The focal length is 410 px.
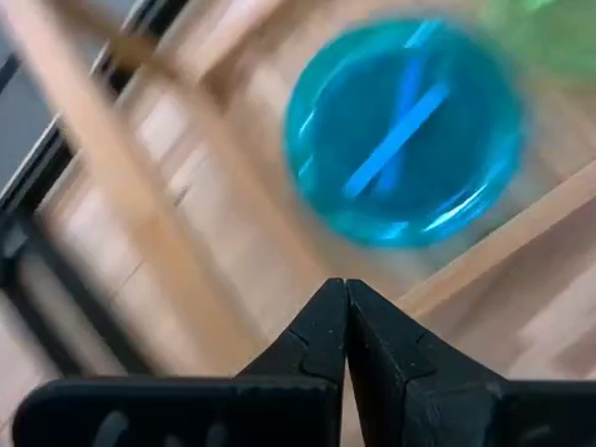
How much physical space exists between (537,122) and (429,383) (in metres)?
0.259

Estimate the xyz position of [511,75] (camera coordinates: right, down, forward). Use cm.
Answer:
(14.1, -9.7, 26.2)

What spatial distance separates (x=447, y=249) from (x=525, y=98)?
111 mm

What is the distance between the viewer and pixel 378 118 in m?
0.284

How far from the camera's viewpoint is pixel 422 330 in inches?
2.89

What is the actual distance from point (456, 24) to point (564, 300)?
0.646ft

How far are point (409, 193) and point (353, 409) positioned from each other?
0.157m

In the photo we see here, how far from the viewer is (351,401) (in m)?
0.286

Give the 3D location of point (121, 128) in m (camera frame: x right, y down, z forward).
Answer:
(-0.071, -0.038, 0.166)

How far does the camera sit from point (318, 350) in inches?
2.58

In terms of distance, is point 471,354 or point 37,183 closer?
point 471,354

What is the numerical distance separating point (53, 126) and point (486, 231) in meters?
0.367

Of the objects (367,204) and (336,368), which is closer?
(336,368)

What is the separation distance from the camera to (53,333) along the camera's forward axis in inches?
13.99

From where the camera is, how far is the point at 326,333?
7.3cm

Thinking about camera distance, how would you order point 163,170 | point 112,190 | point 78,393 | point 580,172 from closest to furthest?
1. point 78,393
2. point 112,190
3. point 580,172
4. point 163,170

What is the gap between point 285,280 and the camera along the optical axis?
1.008 feet

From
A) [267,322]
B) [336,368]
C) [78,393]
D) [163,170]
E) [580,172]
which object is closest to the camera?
[78,393]

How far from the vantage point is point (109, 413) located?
35 millimetres

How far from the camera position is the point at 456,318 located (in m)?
0.269

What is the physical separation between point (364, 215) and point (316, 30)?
150 millimetres

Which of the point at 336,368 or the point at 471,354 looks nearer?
the point at 336,368

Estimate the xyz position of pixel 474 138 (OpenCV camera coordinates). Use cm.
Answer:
(11.7, -5.6, 26.3)
